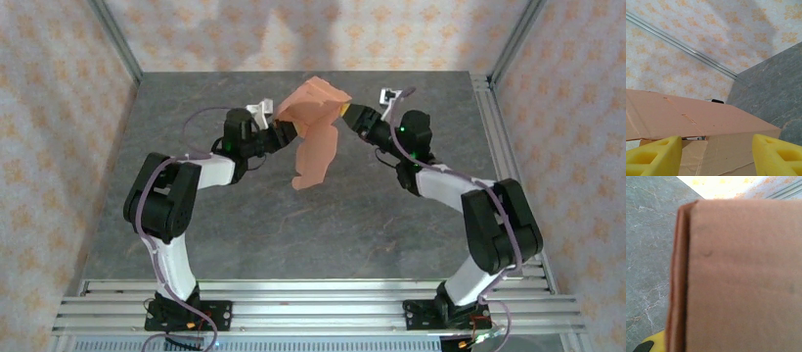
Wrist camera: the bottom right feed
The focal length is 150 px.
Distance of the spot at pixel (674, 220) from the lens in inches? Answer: 13.1
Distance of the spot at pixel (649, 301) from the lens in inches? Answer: 8.2
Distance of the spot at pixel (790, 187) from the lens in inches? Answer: 26.0
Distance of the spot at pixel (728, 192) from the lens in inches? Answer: 22.4
